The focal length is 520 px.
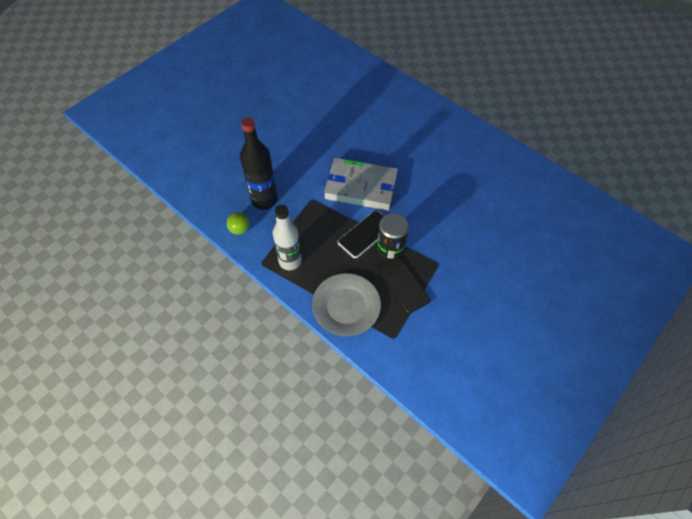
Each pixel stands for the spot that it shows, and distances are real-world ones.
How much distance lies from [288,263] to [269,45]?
883mm

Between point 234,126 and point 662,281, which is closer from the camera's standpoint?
point 662,281

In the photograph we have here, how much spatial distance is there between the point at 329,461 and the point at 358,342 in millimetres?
894

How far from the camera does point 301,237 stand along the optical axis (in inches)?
55.25

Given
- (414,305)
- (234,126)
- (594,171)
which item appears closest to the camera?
(414,305)

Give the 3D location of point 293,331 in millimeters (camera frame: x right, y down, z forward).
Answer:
(-222, 306, 2206)

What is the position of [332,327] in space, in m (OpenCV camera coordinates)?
(-0.033, 0.166, 1.263)

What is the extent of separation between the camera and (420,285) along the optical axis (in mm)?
1328

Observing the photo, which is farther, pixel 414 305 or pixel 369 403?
pixel 369 403

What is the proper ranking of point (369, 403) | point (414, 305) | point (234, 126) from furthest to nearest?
point (369, 403), point (234, 126), point (414, 305)

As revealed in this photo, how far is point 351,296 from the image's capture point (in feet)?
4.31

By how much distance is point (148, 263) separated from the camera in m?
2.36

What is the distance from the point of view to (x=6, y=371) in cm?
210.6

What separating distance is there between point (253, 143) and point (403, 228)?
1.375 feet

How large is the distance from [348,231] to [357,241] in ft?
0.13

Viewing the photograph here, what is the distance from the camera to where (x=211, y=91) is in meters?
1.67

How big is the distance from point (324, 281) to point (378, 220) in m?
0.24

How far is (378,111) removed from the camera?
163.6cm

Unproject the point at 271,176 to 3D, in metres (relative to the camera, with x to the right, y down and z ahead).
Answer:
(-0.195, -0.216, 1.357)

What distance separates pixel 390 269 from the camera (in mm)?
1349

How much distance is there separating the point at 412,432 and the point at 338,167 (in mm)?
1102

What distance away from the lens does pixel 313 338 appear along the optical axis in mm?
2191
